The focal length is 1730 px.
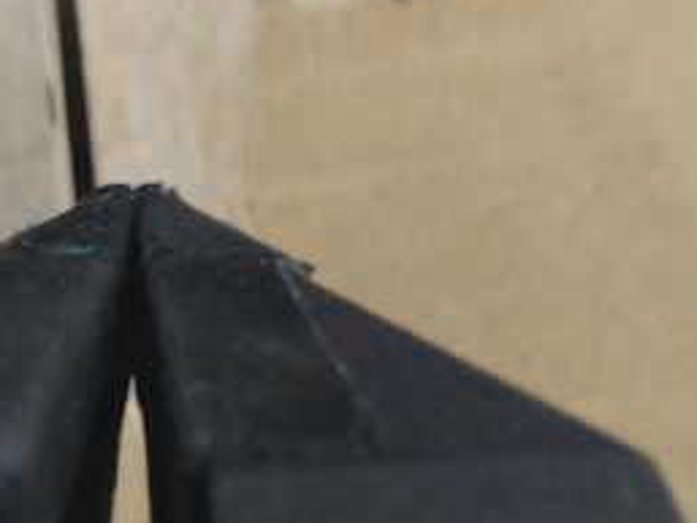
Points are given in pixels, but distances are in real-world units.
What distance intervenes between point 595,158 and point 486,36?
0.094 ft

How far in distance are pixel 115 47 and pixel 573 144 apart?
0.07m

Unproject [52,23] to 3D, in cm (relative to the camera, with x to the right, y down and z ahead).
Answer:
(-4.9, -4.0, 28.2)

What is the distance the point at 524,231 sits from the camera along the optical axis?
25.0 centimetres

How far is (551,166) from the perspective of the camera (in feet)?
0.84

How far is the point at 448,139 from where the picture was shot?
0.26m

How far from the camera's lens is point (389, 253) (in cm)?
25.0

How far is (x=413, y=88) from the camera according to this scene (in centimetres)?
26.7

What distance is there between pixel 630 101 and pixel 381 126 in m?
0.04

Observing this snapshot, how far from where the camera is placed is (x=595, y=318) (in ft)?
0.79

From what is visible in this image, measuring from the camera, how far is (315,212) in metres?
0.26

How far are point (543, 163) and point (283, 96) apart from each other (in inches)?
1.62

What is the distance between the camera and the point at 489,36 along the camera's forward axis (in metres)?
0.27

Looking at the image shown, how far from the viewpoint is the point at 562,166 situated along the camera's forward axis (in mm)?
256

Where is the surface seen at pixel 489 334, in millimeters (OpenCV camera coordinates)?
(19, 10, 240)

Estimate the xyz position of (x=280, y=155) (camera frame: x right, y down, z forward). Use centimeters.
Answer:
(-1.0, -1.6, 26.1)
